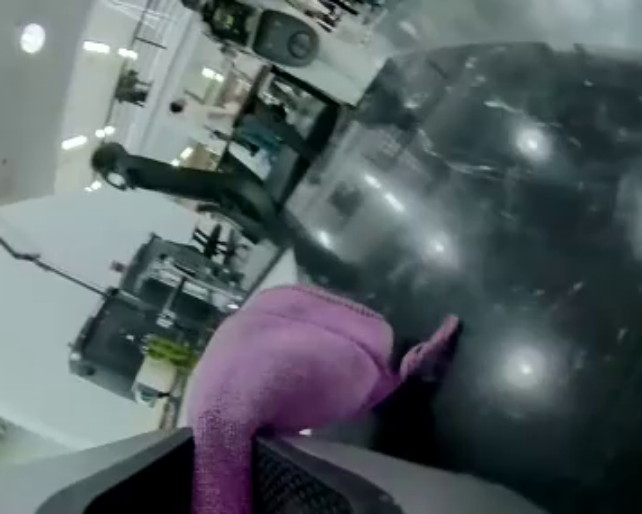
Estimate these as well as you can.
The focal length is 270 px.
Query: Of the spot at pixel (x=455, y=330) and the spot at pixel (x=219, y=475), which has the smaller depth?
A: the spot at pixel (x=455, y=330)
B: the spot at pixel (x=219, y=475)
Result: B: the spot at pixel (x=219, y=475)
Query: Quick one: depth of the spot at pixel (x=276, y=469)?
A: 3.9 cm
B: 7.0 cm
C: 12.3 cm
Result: B: 7.0 cm
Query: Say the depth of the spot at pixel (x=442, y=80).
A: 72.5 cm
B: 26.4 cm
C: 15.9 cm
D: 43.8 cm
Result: B: 26.4 cm
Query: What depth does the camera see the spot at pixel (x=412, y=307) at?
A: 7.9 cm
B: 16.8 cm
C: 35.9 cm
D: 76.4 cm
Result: B: 16.8 cm
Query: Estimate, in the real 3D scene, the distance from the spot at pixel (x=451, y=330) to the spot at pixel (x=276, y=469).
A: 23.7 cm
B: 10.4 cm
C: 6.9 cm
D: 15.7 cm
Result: B: 10.4 cm
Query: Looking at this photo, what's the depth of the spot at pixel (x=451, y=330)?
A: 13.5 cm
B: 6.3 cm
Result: A: 13.5 cm
